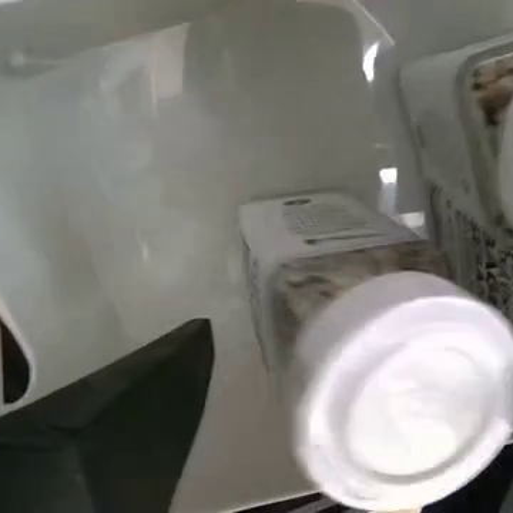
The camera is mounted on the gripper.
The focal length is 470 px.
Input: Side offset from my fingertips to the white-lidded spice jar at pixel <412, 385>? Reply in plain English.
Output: Around 0.004 metres to the right.
